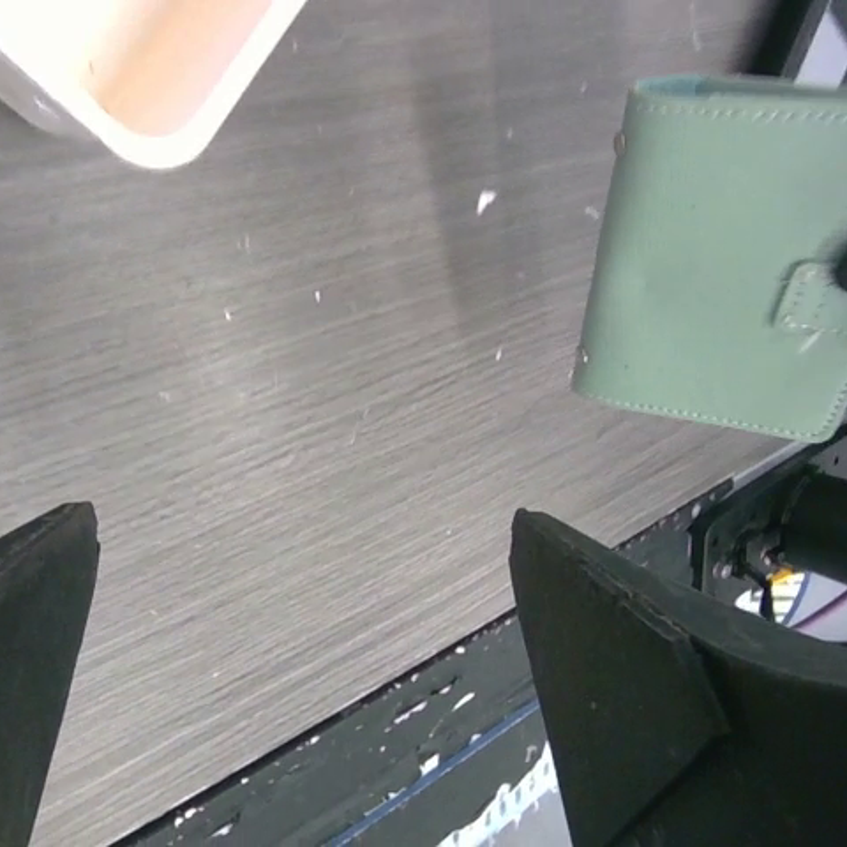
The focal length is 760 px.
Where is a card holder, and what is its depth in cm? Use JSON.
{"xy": [768, 166], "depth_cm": 18.9}
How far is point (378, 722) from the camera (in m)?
0.33
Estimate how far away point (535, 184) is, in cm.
30.6
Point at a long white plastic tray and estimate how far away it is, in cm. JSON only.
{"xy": [134, 69], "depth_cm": 20.8}
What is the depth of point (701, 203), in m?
0.20
